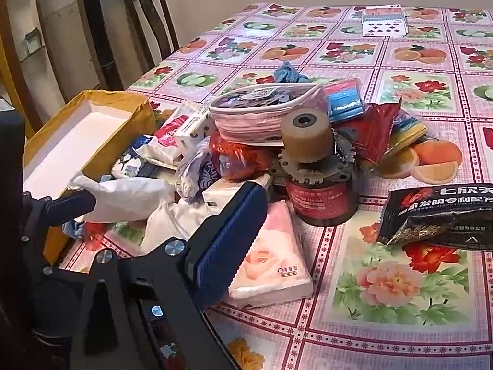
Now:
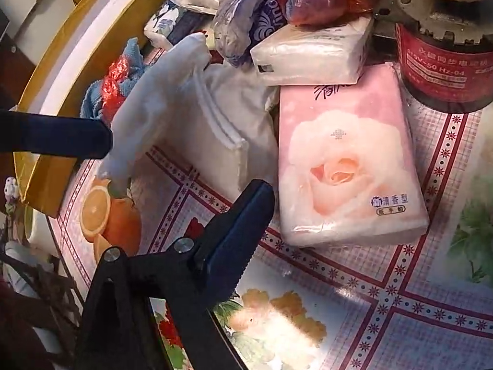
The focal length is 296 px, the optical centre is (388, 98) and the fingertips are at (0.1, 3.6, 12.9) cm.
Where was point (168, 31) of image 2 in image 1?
[134, 174]
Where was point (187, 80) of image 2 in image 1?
[158, 210]
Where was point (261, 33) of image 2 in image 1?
[204, 183]
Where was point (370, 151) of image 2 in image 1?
[274, 245]
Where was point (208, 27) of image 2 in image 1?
[164, 175]
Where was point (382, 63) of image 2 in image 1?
[279, 200]
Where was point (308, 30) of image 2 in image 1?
[234, 182]
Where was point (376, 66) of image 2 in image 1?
[276, 202]
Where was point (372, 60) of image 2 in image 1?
[274, 199]
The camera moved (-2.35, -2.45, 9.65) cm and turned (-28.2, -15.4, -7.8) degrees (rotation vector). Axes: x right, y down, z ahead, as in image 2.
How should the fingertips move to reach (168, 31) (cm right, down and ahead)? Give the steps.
Match in image 1: (134, 174)
Lens distortion: too large to triangulate
Depth by eye ~ 17.7 cm
Right of the camera ~ -17.0 cm
Down from the camera ~ -5.2 cm
Offset = (right, down, depth) - fingertips = (-17.0, -5.2, 17.7) - (0.1, 3.6, 12.9) = (-17.1, -8.8, 4.8) cm
If I closed now, would that point be between the fingertips? no
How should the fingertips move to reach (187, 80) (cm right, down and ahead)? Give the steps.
Match in image 1: (158, 210)
Lens distortion: too large to triangulate
Depth by eye ~ 13.8 cm
Right of the camera ~ -11.2 cm
Down from the camera ~ -1.0 cm
Offset = (right, down, depth) - fingertips = (-11.2, -1.0, 13.8) - (0.1, 3.6, 12.9) = (-11.3, -4.6, 0.9) cm
If I closed now, would that point be between the fingertips? no
